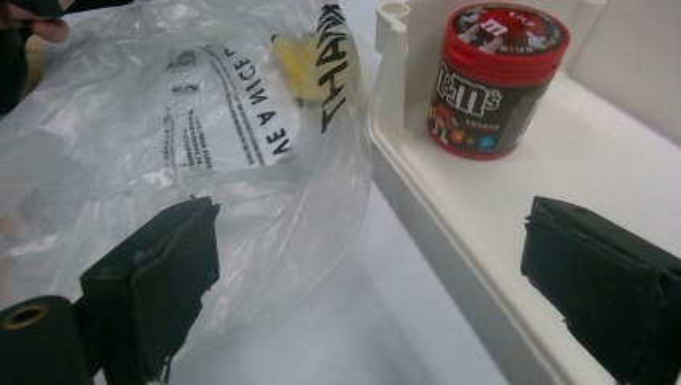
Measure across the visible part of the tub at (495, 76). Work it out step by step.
True span ≈ 5.8 cm
Edges: (439, 69), (544, 92)
Span in pixels = √((544 - 439)² + (92 - 69)²) = 107 px
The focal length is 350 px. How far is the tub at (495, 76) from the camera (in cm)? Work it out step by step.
Depth = focal length · true span / span in pixels = 350 · 5.8 / 107 = 19.0 cm
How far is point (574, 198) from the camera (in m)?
0.211
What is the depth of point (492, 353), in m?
0.158
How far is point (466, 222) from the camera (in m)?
0.201
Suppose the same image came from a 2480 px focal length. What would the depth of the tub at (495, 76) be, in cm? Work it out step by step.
Depth = focal length · true span / span in pixels = 2480 · 5.8 / 107 = 134.4 cm
